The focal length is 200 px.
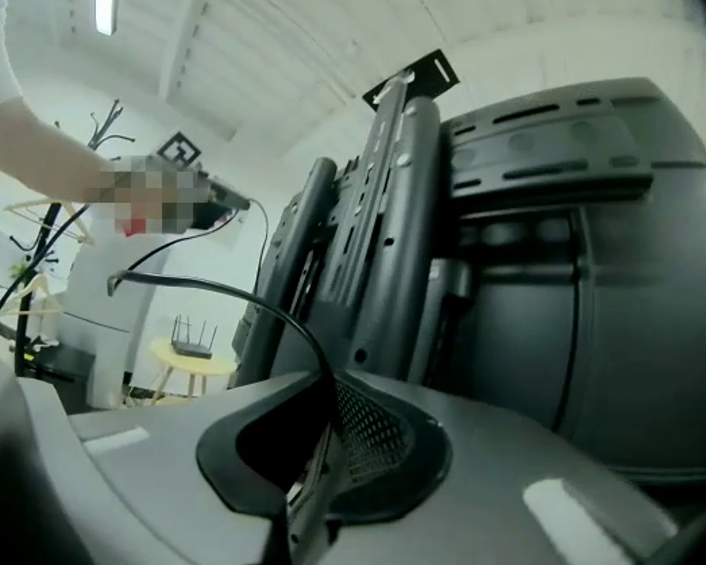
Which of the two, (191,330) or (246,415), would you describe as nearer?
(246,415)

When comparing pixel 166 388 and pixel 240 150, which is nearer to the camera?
pixel 166 388

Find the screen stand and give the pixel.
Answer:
(386, 200)

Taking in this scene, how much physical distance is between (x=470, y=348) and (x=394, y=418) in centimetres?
18.1

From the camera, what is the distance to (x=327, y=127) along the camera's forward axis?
1538 millimetres

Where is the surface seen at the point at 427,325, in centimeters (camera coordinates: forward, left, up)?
(23.2, -8.7, -4.9)

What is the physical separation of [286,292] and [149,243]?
1444mm

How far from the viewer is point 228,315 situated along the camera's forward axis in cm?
176.3

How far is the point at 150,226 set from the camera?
0.224 m

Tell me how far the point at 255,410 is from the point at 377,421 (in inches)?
1.92

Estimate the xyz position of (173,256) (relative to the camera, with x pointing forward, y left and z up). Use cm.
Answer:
(133.1, 150.7, 21.3)

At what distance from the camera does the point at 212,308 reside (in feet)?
5.354

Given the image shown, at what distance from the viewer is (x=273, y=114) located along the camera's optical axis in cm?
155.9

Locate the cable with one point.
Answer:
[234,292]

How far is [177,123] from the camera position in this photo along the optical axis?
125.3 centimetres

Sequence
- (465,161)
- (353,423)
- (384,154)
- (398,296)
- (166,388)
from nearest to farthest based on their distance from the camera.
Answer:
1. (353,423)
2. (398,296)
3. (465,161)
4. (384,154)
5. (166,388)

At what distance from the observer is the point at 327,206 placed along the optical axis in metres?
0.350

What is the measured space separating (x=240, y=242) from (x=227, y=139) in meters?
1.197

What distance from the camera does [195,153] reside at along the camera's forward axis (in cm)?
22.6
